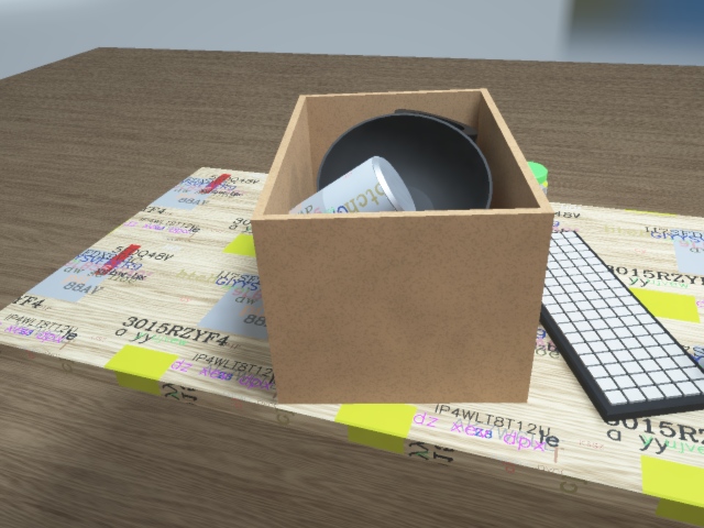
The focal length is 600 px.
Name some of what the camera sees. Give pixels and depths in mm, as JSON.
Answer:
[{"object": "keyboard", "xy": [614, 339], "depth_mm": 677}]

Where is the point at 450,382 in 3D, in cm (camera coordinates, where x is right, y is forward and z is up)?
(10.0, 60.9, -12.0)

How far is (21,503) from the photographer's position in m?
1.402

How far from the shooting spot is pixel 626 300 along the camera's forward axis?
73.4cm

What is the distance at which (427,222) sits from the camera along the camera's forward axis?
51.5cm

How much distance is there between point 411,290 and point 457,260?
5.1 centimetres

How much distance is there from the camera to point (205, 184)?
1143 mm

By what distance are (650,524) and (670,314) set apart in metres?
0.778

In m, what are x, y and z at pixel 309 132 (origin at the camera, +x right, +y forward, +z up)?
(-0.061, 0.861, 0.189)

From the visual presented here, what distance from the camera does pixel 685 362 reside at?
0.636m

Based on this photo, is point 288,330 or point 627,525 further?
point 627,525

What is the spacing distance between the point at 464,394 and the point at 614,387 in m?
0.151

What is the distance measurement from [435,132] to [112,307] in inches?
18.94

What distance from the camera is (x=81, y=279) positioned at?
86.8 cm

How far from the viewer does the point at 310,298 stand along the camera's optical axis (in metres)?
0.561

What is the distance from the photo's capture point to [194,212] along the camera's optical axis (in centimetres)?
104.0

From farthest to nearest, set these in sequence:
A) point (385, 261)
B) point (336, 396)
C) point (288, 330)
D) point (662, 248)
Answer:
point (662, 248)
point (336, 396)
point (288, 330)
point (385, 261)

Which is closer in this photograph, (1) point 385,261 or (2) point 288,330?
(1) point 385,261
